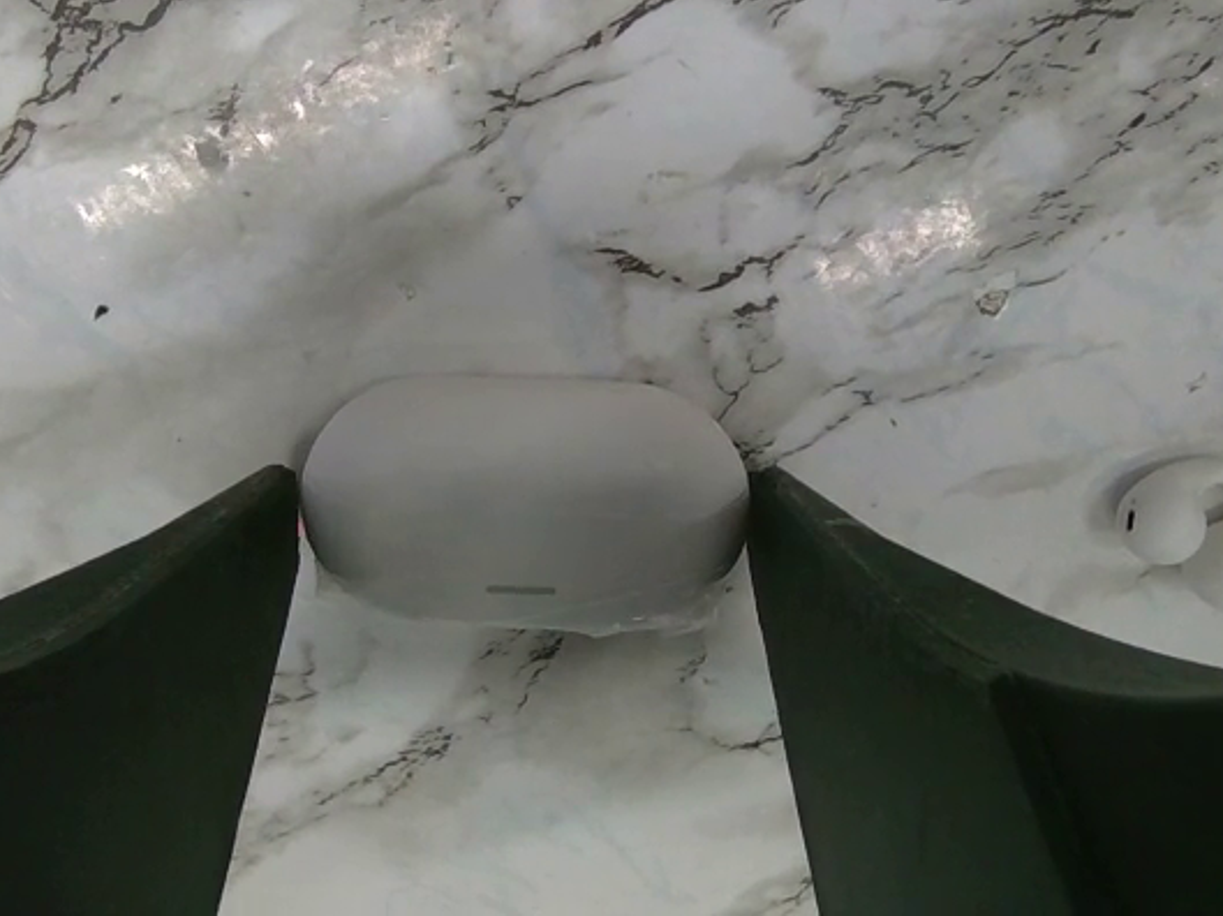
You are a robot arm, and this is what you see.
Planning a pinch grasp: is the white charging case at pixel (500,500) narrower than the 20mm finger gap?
no
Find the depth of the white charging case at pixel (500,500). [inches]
5.3in
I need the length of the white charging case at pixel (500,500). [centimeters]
6.8cm
